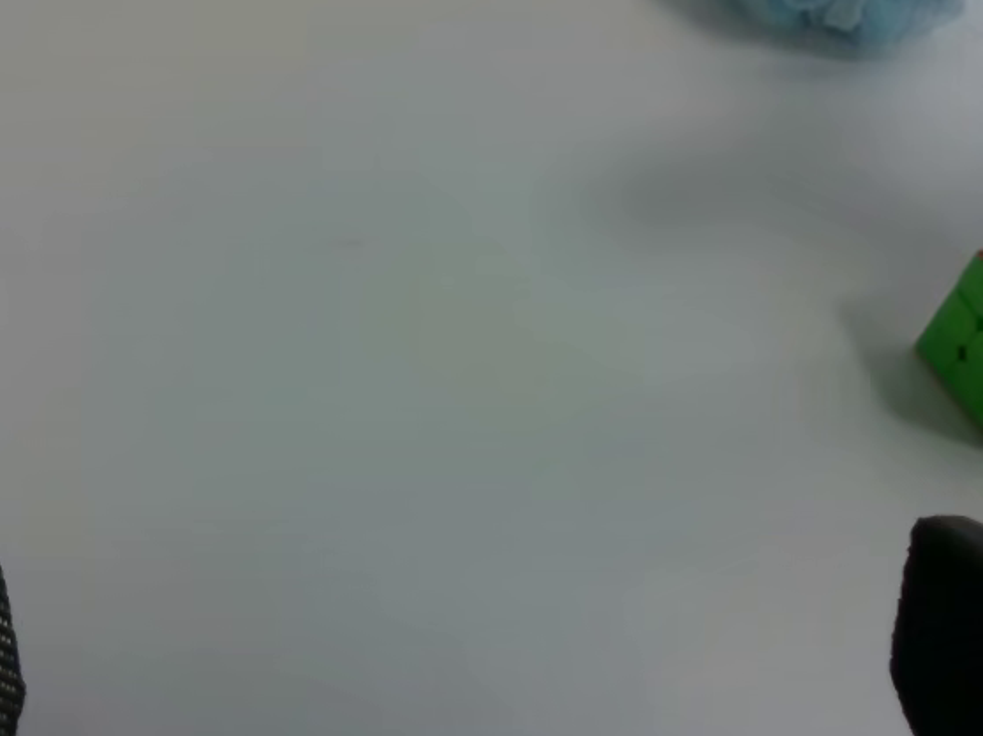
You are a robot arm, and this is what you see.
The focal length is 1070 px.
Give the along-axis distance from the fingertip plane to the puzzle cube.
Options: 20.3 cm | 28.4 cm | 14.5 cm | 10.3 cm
28.4 cm
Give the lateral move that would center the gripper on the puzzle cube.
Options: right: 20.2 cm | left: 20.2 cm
right: 20.2 cm
